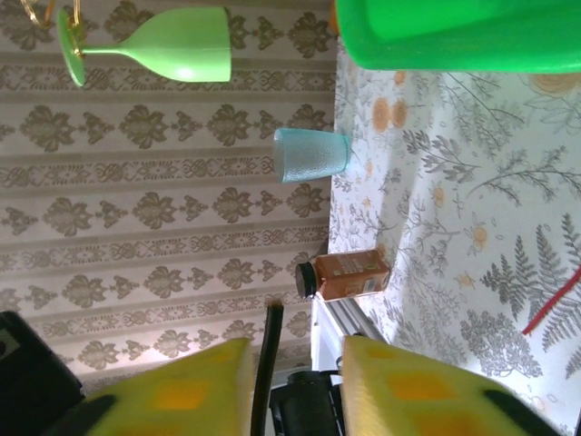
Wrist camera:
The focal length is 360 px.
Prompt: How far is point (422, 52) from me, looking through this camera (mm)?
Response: 175 mm

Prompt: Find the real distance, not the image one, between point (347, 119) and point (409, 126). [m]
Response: 0.156 m

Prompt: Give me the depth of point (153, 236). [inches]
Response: 24.5 in

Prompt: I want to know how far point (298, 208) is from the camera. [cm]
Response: 67.6 cm

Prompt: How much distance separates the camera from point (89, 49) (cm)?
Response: 37.9 cm

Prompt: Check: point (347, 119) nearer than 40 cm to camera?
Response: No

